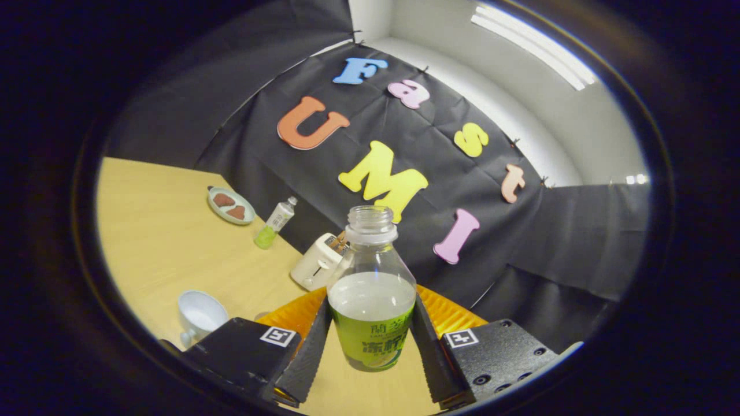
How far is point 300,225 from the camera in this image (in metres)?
0.74

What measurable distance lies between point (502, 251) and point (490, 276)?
7.12 inches

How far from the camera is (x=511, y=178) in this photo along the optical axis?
875mm

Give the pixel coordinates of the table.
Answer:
(156, 231)

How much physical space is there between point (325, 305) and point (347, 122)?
864 millimetres

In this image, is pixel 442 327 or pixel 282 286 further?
pixel 282 286

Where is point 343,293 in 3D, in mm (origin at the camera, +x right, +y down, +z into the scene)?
(-19, 57, 102)

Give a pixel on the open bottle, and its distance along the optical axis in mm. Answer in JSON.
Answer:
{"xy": [372, 289], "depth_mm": 100}

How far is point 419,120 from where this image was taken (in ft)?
2.72

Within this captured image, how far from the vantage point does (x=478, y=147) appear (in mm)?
867

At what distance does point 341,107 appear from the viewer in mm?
760

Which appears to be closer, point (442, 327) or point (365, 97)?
point (442, 327)

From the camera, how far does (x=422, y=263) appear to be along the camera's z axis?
2.711ft

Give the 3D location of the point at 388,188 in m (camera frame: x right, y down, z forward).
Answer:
(0.057, -0.120, 0.809)

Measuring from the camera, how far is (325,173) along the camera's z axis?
753mm

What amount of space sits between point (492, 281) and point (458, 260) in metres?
0.31

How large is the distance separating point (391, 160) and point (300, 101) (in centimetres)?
58.3

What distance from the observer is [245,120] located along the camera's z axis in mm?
657

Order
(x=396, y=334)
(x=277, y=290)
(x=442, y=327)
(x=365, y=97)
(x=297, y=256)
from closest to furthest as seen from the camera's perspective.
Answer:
1. (x=442, y=327)
2. (x=396, y=334)
3. (x=277, y=290)
4. (x=297, y=256)
5. (x=365, y=97)
